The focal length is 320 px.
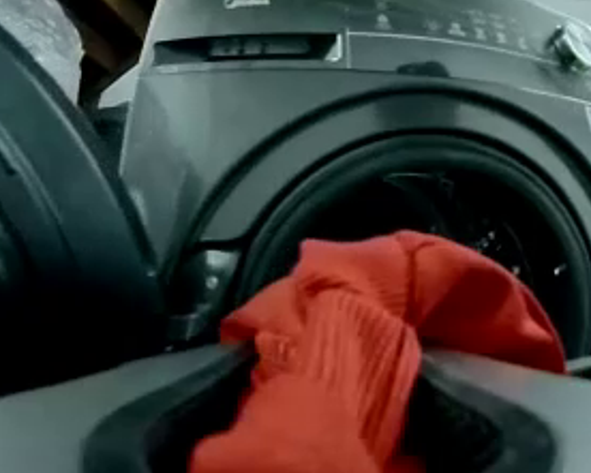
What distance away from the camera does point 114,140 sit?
108.4 centimetres

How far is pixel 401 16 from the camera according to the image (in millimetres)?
258

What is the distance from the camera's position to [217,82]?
0.865 feet

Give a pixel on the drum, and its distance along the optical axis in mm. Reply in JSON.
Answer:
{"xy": [476, 210], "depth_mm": 353}

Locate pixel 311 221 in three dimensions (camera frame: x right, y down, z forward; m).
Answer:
(0.014, -0.013, 0.275)

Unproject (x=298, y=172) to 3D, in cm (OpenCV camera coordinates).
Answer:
(0.2, -5.4, 26.7)

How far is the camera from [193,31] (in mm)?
272

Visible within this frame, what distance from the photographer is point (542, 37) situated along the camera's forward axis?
25.9 cm

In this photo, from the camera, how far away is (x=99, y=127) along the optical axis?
3.499 ft

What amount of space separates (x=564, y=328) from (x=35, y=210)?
47.3cm

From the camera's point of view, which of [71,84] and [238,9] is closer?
[238,9]

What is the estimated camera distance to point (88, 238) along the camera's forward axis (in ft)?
0.575

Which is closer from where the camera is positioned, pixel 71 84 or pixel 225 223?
pixel 225 223

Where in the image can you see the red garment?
(335, 448)

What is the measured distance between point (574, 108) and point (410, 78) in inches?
7.77

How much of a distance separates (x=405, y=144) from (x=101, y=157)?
238mm

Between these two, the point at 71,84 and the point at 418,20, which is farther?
the point at 71,84

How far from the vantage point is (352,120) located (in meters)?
0.263

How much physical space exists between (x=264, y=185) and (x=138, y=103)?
0.477 ft
